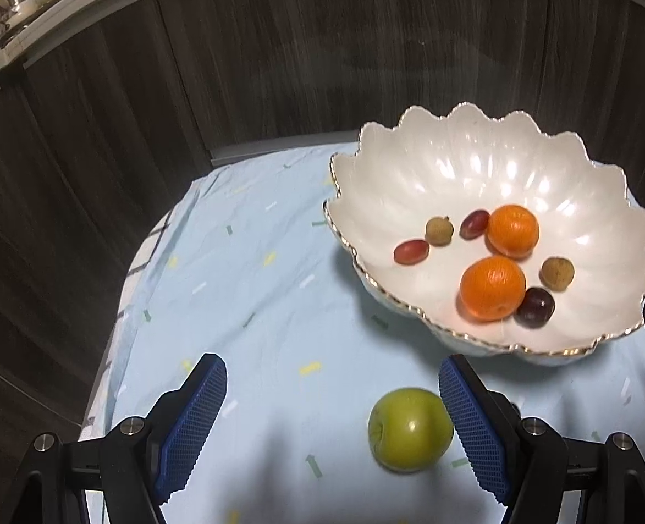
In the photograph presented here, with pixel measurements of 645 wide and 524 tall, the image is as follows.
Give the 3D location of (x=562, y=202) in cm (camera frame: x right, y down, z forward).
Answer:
(24.3, -6.3, 27.7)

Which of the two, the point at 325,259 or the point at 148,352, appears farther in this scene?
the point at 325,259

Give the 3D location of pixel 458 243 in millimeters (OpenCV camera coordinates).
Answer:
(116, -16, 274)

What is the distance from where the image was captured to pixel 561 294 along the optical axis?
22.2 centimetres

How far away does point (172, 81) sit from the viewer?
1.527ft

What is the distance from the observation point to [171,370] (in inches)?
9.01

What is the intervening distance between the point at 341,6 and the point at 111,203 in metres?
0.629

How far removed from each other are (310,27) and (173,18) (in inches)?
8.48

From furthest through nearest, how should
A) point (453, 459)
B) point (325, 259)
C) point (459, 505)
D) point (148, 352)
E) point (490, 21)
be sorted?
point (490, 21), point (325, 259), point (148, 352), point (453, 459), point (459, 505)

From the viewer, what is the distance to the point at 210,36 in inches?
16.21

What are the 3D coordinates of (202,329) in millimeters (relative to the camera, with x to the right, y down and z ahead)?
(-95, 52, 252)

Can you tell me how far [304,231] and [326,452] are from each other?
0.637 ft

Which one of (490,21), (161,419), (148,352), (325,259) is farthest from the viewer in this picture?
(490,21)

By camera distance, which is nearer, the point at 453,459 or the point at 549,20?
the point at 453,459

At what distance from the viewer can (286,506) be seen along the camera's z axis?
161 mm

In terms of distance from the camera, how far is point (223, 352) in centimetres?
23.7

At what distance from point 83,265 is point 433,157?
0.784m

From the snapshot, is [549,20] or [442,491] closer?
[442,491]

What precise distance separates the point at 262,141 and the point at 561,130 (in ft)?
1.818

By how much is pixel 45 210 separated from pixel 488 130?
31.94 inches

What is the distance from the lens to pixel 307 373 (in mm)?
220

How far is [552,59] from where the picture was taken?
383mm

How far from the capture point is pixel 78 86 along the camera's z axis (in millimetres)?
444
